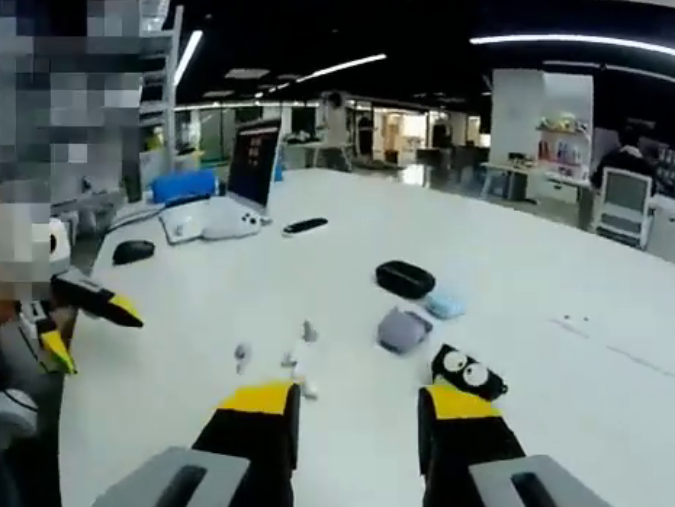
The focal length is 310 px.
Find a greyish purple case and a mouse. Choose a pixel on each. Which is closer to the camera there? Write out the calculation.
Greyish purple case: at (401, 329), depth ≈ 31.2 cm
Mouse: at (132, 252), depth ≈ 47.9 cm
Depths: 31.2 < 47.9
Closer to the camera: greyish purple case
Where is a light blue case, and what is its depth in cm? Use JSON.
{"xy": [444, 304], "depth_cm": 37.2}
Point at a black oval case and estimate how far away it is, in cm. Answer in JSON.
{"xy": [405, 278], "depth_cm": 42.5}
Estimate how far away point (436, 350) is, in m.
0.311
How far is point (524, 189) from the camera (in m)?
3.648
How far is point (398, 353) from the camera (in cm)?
30.8
